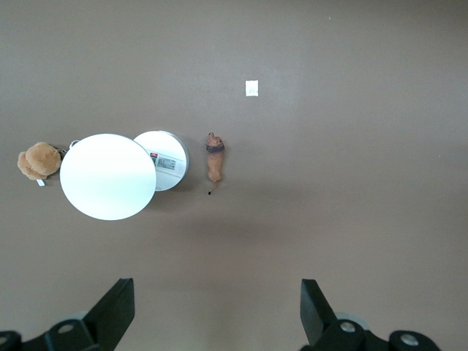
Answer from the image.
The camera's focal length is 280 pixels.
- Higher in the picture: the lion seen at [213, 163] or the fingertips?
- The lion seen at [213, 163]
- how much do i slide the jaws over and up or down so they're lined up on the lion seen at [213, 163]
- Left: 0.032m, up: 0.058m
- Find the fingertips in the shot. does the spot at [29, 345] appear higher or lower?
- Lower
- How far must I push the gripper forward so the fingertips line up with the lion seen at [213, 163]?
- ~0.374m
